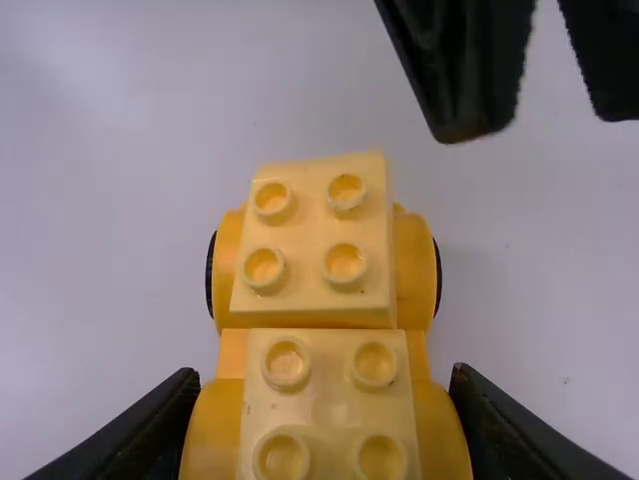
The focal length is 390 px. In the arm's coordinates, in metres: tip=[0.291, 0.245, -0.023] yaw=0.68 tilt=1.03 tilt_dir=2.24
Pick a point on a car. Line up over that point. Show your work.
Car: pixel (318, 301)
Going straight down, the gripper lands at: (323, 388)
Error right in the image: about -0.002 m
Error up in the image: about 0.009 m
Image right, in the arm's axes = (cos(yaw), sin(yaw)) = (cos(0.68), sin(0.68)) = (0.778, 0.629)
Image up, in the arm's axes = (-sin(yaw), cos(yaw)) = (-0.629, 0.778)
Move = error right * image right + error up * image up = -0.002 * (0.778, 0.629) + 0.009 * (-0.629, 0.778) = (-0.007, 0.006) m
New position = tip + move = (0.291, 0.245) + (-0.007, 0.006) = (0.284, 0.251) m
Distance to move = sqrt((-0.007)^2 + 0.006^2) = 0.009 m
Lined up before moving (within 0.02 m)? 0.009 < 0.02, so yes
